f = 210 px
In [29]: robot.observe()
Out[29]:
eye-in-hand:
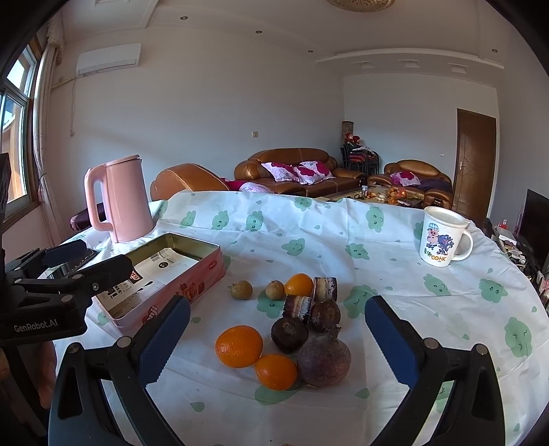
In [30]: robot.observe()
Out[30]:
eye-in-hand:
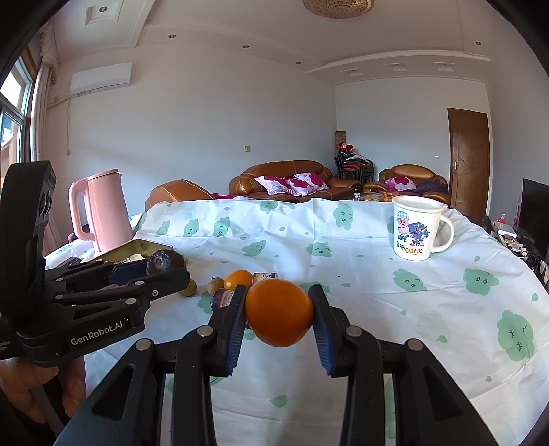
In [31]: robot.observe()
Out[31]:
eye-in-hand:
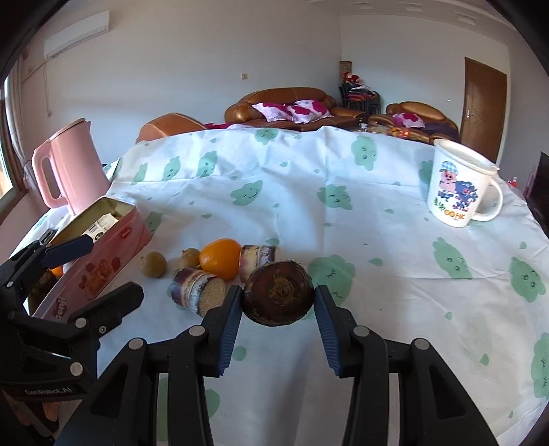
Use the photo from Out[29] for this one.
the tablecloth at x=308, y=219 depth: 47.8 centimeters
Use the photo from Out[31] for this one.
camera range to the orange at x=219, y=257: 16.4 centimeters
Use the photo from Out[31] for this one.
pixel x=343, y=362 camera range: 6.1 centimeters
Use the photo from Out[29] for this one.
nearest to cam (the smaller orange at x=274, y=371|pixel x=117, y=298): the smaller orange at x=274, y=371
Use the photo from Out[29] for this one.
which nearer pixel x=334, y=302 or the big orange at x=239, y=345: the big orange at x=239, y=345
